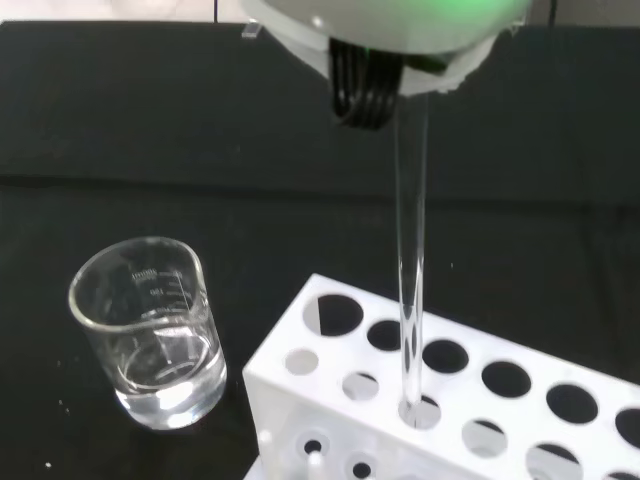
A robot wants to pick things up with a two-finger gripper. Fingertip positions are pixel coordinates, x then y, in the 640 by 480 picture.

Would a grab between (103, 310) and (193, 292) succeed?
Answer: No

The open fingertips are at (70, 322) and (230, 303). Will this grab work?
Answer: Yes

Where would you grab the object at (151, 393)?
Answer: [[65, 349], [226, 287]]

